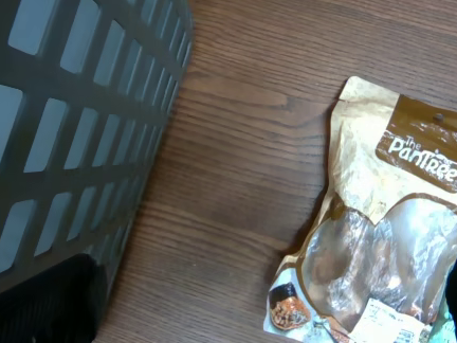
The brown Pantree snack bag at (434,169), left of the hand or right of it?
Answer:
Right.
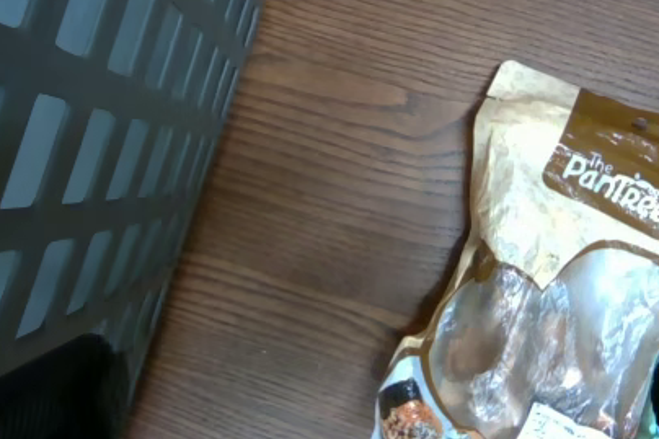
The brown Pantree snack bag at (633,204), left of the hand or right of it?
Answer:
Right.
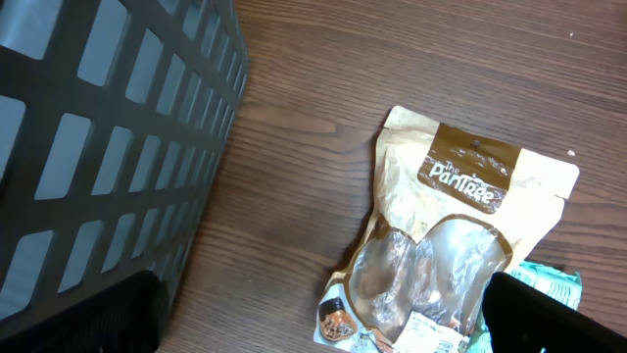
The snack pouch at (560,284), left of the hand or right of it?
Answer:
Right.
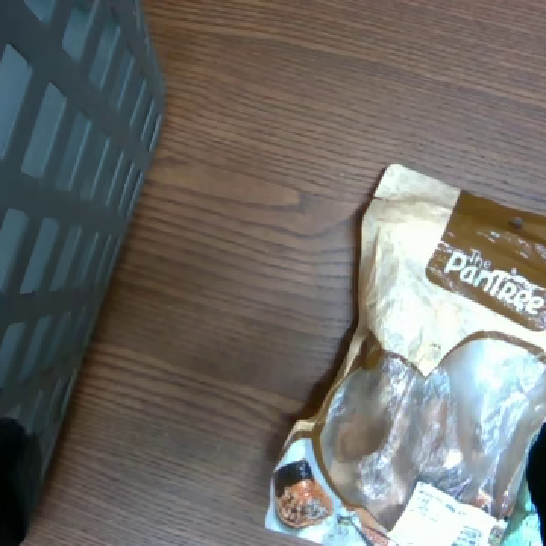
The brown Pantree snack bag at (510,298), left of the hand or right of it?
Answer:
Right.
